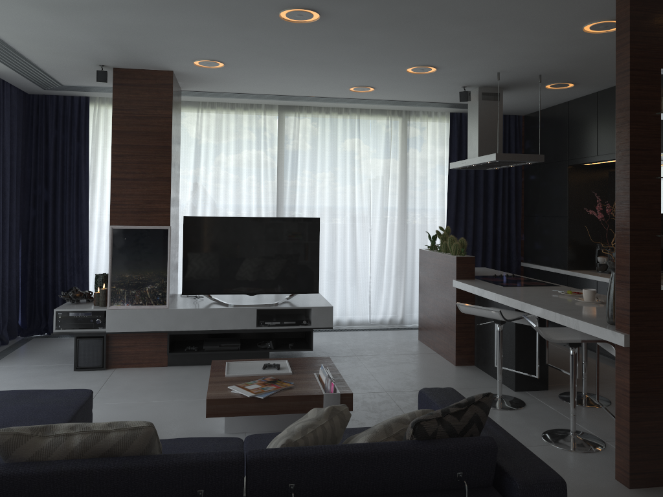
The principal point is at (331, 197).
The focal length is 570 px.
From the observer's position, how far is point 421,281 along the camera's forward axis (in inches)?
235

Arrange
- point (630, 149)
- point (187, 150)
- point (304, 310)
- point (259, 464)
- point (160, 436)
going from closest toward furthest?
point (259, 464) < point (630, 149) < point (160, 436) < point (304, 310) < point (187, 150)

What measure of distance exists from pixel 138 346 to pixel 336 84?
2938 millimetres

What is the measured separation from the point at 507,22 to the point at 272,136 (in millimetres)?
3510

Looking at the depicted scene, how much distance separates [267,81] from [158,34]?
5.00 ft

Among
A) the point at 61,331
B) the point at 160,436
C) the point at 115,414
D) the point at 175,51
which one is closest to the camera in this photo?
the point at 160,436

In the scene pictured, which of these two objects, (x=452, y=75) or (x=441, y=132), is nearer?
(x=452, y=75)

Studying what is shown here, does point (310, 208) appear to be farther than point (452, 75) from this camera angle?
Yes

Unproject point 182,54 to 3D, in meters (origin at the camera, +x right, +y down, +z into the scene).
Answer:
(-1.15, -1.11, 4.42)

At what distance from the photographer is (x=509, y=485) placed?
6.12 feet

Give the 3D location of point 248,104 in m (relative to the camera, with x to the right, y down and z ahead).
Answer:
(-0.96, -1.07, 6.58)

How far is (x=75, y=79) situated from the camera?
5.36 m

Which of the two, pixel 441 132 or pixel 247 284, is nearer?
pixel 247 284

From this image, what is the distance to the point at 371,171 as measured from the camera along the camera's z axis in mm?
6757

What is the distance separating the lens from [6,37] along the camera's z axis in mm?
4057

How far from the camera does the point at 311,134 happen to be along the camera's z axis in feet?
21.8

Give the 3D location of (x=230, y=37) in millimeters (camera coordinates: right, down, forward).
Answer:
(-699, -1114, 3972)

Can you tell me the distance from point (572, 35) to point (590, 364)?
3007 millimetres

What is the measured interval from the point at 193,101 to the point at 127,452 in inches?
204

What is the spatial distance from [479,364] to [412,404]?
3.86 feet

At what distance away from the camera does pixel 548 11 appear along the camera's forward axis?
3.39 metres

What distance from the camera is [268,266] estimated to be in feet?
17.1

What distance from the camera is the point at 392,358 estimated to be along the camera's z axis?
5.26 meters
